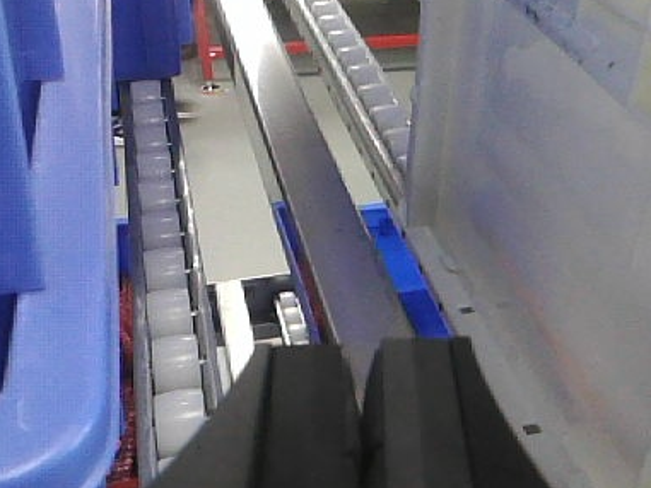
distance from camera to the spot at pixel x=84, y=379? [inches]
roughly 5.4 in

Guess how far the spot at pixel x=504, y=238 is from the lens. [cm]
roughly 34.9 cm

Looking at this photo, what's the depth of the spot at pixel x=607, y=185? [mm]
roughly 252 mm

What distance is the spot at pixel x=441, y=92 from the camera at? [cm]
roughly 38.5 cm

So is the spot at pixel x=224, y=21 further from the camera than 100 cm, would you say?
no

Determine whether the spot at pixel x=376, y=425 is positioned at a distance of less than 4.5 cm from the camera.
no

